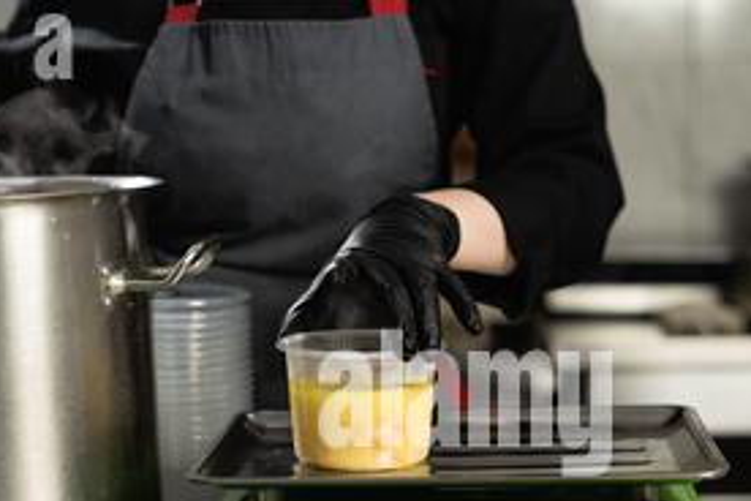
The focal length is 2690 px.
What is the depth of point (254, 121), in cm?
230.0
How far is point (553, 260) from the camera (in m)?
2.197
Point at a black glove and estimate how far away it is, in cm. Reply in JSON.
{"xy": [390, 279], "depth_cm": 175.5}
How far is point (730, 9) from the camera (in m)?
3.601
